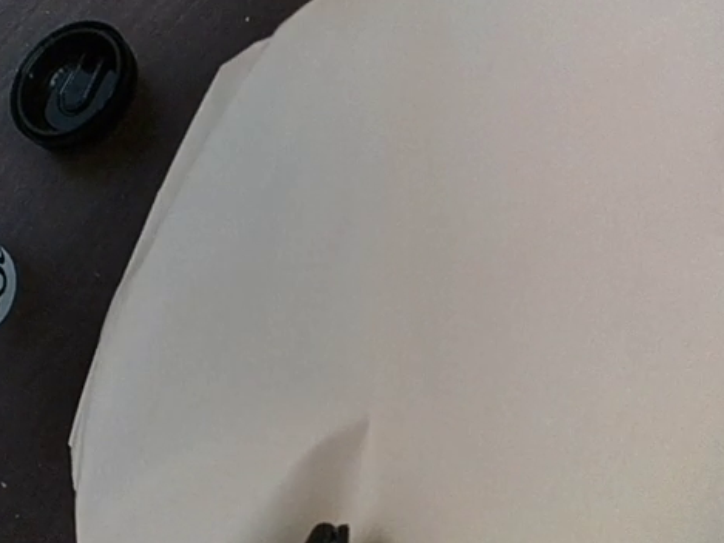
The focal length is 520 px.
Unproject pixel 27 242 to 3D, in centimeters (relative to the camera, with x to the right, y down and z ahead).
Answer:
(-21.9, -1.9, 29.2)

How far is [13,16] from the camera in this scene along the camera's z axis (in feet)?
1.084

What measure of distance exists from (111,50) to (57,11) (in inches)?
4.36

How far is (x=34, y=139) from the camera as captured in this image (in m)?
0.279

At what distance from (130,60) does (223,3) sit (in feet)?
0.290

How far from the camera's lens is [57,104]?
0.299 metres

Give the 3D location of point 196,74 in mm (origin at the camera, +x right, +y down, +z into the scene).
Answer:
(-112, -134, 324)

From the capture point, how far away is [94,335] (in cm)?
28.3

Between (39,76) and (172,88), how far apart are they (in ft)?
0.318

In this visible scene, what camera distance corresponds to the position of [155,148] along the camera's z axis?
31.1cm

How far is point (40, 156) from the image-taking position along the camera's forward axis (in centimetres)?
30.5

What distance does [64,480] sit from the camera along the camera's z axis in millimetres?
263

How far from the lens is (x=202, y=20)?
33.4 cm

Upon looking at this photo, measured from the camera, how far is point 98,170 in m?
0.305

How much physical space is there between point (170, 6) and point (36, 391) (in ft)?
0.931

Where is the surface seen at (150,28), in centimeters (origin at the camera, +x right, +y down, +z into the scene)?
(-15.5, -17.8, 33.1)

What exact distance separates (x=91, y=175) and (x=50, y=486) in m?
0.199
